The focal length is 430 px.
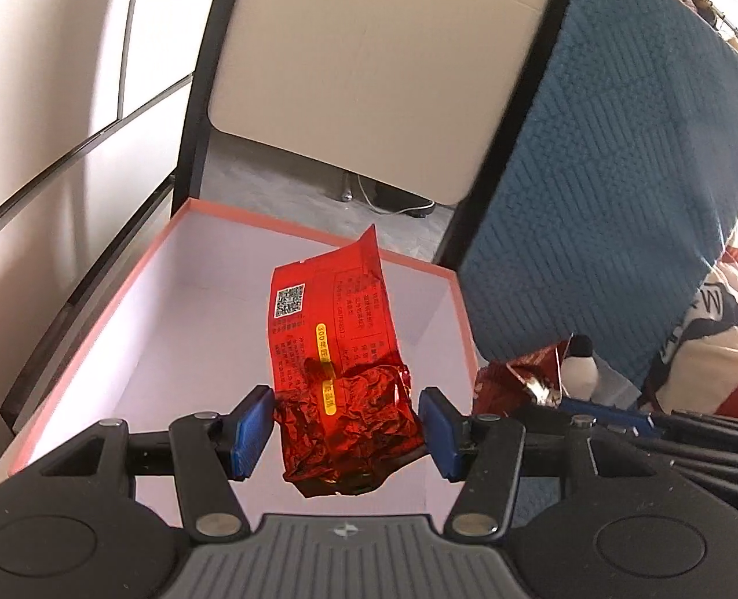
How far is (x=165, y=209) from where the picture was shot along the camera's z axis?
0.826 meters

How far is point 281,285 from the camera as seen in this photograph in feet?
0.563

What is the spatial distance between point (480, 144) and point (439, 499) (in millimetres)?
347

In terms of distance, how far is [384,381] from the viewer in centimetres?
14.5

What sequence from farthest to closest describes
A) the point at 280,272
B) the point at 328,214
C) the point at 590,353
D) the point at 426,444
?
the point at 328,214 → the point at 590,353 → the point at 280,272 → the point at 426,444

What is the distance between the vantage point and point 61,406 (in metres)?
0.225

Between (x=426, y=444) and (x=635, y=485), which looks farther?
(x=426, y=444)

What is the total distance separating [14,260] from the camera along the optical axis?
1.151 feet

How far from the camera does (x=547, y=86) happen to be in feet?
1.178

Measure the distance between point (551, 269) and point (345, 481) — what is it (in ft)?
1.339

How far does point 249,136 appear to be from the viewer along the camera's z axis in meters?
0.438

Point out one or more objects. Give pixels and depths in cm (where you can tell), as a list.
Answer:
- open pink-rimmed box (129,308): 33.0 cm
- striped blanket (726,355)
- crinkled red foil packet (335,372): 14.9 cm

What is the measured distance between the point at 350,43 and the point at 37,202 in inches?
14.93

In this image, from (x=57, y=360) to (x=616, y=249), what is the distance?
29.36 inches

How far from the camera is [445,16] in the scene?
35.0 cm

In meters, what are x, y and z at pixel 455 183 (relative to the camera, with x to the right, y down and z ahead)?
(0.093, -0.123, 0.443)

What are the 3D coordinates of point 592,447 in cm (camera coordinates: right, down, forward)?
(5.2, 3.4, 8.6)

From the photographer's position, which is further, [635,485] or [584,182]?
[584,182]
